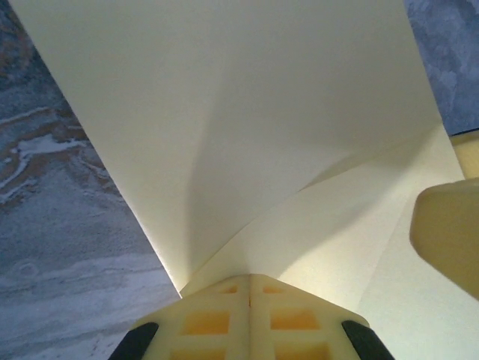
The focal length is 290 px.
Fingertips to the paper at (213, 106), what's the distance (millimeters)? Roughly 57 millimeters
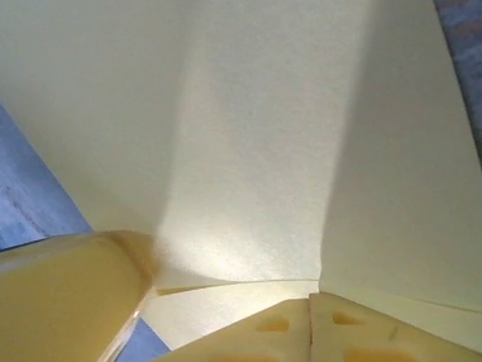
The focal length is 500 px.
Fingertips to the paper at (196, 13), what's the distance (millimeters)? Roughly 60 millimeters
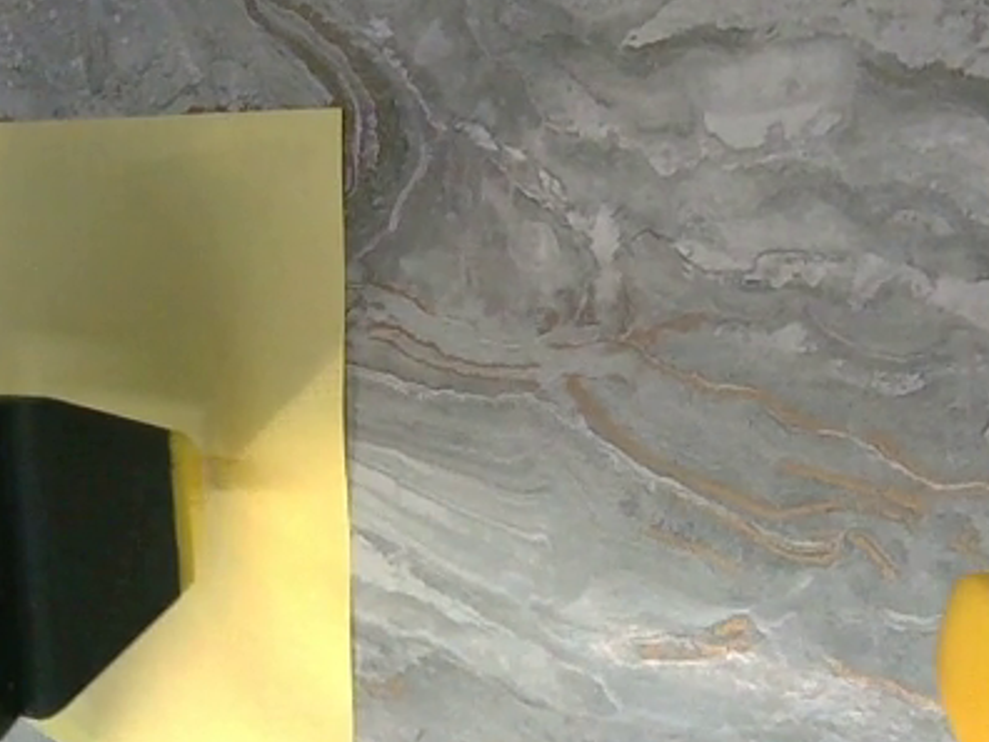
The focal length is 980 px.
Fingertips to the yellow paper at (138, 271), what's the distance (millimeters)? Roughly 188 millimeters
